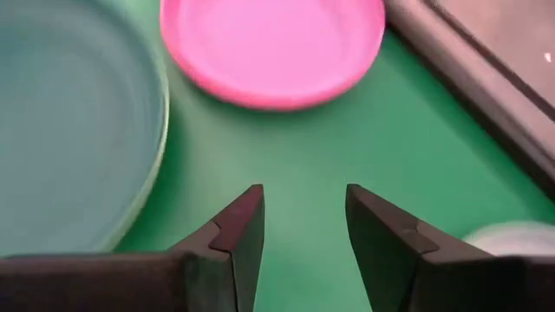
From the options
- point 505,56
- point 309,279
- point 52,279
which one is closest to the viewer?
point 52,279

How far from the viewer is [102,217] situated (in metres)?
0.196

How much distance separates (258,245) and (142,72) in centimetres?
21.7

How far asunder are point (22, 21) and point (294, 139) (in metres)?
0.268

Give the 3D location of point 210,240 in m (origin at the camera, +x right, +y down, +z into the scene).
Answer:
(-0.015, 0.020, 0.065)

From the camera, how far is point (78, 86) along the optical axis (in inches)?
9.28

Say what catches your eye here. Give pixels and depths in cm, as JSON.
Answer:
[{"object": "pink plate", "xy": [272, 43], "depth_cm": 26.8}, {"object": "large green plate", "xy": [69, 121], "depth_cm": 22.4}]

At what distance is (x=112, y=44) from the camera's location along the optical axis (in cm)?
25.0

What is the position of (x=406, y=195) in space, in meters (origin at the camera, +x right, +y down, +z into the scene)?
(0.105, 0.033, 0.230)

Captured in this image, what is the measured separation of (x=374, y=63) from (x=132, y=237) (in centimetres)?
26.1

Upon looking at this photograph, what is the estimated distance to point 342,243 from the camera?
21.1cm

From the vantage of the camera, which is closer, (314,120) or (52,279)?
(52,279)

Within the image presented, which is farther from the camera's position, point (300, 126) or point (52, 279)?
point (300, 126)

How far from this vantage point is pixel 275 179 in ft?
0.738

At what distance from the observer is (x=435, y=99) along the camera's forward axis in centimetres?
26.9

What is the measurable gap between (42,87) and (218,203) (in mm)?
178

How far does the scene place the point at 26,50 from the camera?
9.60 inches

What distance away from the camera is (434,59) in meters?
0.271
